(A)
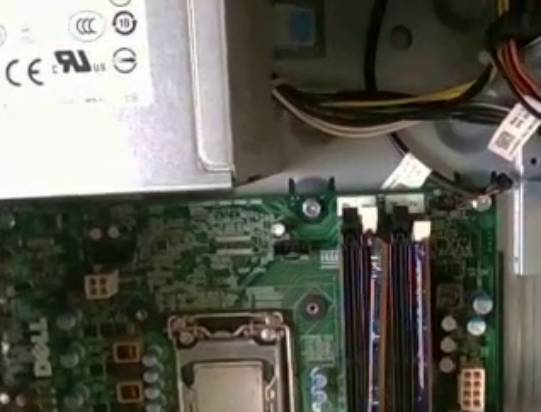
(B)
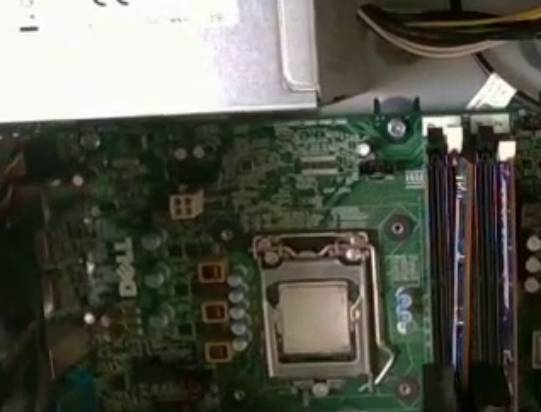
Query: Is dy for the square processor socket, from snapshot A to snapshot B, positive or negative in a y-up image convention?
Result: positive
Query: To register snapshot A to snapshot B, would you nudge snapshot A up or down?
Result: up
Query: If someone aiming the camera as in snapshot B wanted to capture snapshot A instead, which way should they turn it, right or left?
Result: right
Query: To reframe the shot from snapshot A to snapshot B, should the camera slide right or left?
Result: left
